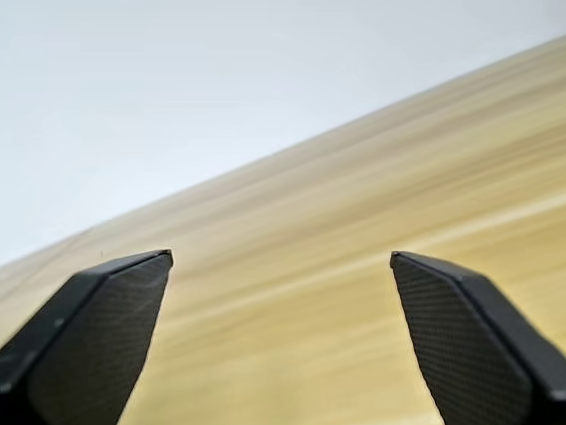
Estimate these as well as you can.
From the viewpoint of this photo, the point at (358, 68) is 56.8 centimeters away.
The white wall at (251, 65) lies at roughly 55.6 centimeters from the camera.
Seen from the camera, the point at (161, 185) lies at a depth of 64.0 centimeters.
Of the two, the point at (480, 30) and the point at (112, 405), the farther is the point at (480, 30).
